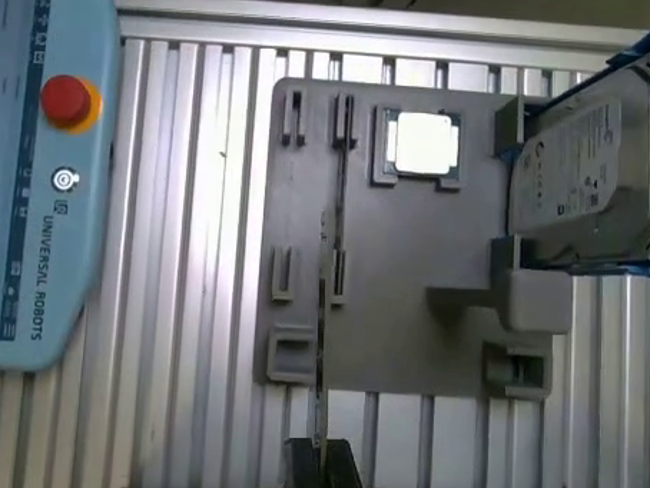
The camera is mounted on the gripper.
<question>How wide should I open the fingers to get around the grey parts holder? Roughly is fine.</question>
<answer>approx. 0.17 meters</answer>
